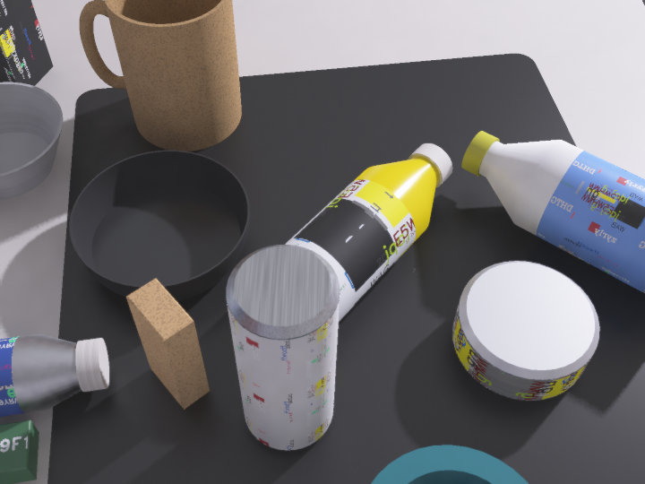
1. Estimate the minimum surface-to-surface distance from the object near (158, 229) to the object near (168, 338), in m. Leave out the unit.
0.029
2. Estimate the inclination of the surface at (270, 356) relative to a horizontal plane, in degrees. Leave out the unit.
90
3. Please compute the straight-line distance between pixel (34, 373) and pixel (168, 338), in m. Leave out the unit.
0.090
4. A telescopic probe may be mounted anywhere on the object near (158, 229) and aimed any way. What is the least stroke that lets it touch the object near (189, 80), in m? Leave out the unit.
0.030
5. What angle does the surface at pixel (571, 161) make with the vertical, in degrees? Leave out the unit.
88
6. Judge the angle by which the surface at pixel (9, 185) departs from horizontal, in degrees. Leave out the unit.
67
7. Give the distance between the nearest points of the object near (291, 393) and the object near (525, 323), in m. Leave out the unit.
0.084
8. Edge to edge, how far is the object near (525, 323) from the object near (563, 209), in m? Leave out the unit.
0.026
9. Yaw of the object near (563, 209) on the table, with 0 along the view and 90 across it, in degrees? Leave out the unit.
54
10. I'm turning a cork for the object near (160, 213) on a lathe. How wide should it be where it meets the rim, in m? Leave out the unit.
0.117
